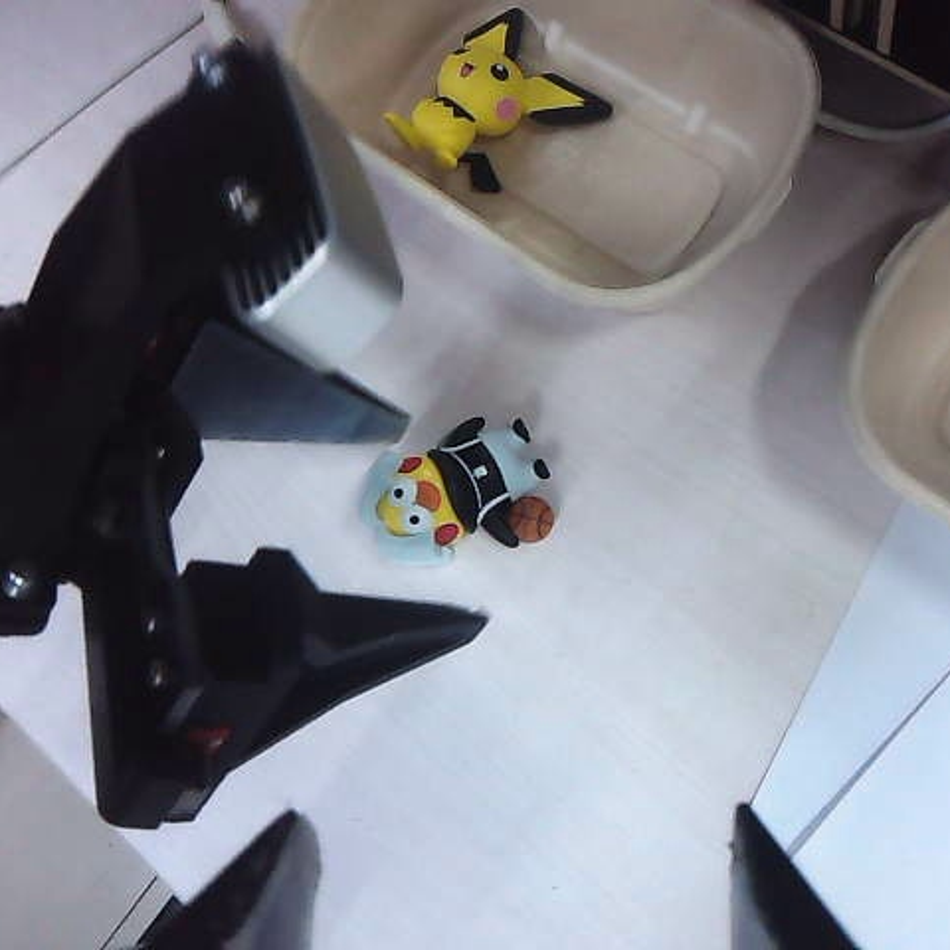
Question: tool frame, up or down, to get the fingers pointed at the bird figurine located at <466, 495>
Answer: down

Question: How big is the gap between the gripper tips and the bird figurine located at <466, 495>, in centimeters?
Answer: 20.1 cm

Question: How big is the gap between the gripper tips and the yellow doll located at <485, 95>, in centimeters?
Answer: 30.7 cm

